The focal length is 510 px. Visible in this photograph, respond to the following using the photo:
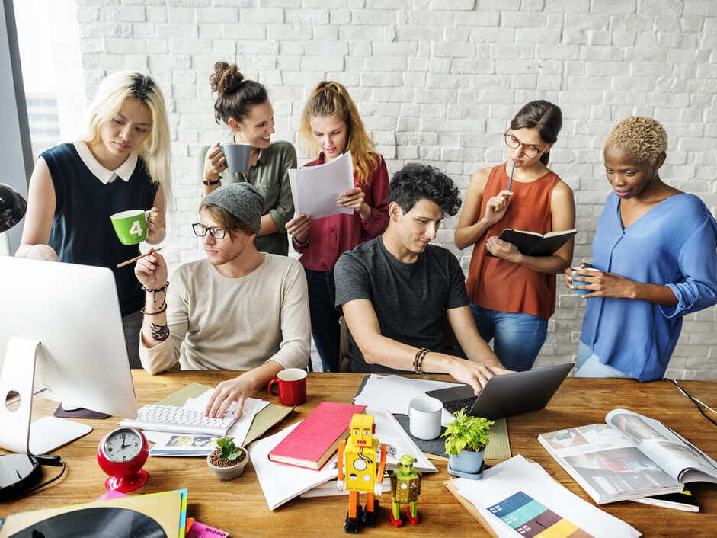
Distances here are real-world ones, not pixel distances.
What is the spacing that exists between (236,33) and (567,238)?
2.13 meters

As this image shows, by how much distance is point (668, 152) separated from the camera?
3.00 m

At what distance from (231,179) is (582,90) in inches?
80.8

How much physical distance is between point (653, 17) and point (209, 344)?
291 centimetres

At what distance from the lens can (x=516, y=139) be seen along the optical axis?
2084 millimetres

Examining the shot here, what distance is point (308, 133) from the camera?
2393mm

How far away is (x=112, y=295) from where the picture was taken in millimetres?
1098

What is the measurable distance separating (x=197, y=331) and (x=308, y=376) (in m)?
0.47

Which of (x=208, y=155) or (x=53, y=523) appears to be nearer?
(x=53, y=523)

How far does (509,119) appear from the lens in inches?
117

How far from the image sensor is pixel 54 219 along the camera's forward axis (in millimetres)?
1977

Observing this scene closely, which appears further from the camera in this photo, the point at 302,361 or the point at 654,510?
the point at 302,361

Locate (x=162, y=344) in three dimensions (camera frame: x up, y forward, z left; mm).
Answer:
(-244, 1645, 637)

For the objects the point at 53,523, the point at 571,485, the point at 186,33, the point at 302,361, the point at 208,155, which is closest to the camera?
the point at 53,523

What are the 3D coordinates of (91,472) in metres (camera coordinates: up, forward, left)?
(-0.48, 1.20, 0.63)

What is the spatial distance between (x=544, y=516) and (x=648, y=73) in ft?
8.98

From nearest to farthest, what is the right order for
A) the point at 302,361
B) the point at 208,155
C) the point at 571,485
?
1. the point at 571,485
2. the point at 302,361
3. the point at 208,155

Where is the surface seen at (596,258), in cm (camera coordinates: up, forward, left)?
(4, 197, -92)

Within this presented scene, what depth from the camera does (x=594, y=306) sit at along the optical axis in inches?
76.4

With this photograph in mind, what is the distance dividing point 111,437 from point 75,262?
1100 millimetres

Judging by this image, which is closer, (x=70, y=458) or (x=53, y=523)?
(x=53, y=523)

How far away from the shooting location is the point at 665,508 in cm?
111

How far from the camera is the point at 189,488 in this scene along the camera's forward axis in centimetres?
114
